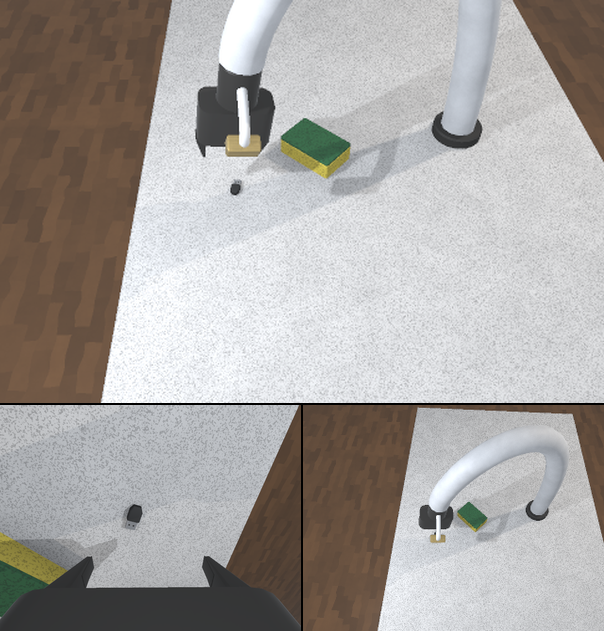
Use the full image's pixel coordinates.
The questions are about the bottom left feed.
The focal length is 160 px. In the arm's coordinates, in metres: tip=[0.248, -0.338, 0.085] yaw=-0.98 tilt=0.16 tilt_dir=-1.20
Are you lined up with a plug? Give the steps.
Plug: pixel (133, 516)
Going straight down, the gripper lands at: (137, 514)
Offset right in the image ≈ -0.004 m
Offset up in the image ≈ -0.003 m
Image right, in the arm's axes = (cos(yaw), sin(yaw)) = (cos(-0.98), sin(-0.98)) = (0.557, -0.830)
Image up, in the arm's axes = (-sin(yaw), cos(yaw)) = (0.830, 0.557)
Move = offset right × image right + offset up × image up = -0.004 × (0.557, -0.830) + (-0.003) × (0.830, 0.557) = (-0.005, 0.002) m
Goal = tip + move = (0.248, -0.338) + (-0.005, 0.002) = (0.243, -0.336) m
Distance to move = √((-0.005)² + 0.002²) = 0.005 m
Lined up (within 0.02 m)? 0.005 < 0.02, so yes
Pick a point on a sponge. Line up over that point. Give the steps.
Sponge: pixel (22, 571)
Going straight down, the gripper lands at: (137, 514)
Offset right in the image ≈ -0.123 m
Offset up in the image ≈ -0.047 m
Image right, in the arm's axes = (cos(yaw), sin(yaw)) = (cos(-0.98), sin(-0.98)) = (0.557, -0.830)
Image up, in the arm's axes = (-sin(yaw), cos(yaw)) = (0.830, 0.557)
Move = offset right × image right + offset up × image up = -0.123 × (0.557, -0.830) + (-0.047) × (0.830, 0.557) = (-0.108, 0.076) m
Goal = tip + move = (0.248, -0.338) + (-0.108, 0.076) = (0.140, -0.262) m
Distance to move = √((-0.108)² + 0.076²) = 0.132 m
Already lined up (within 0.02 m)? 0.132 ≥ 0.02, so no
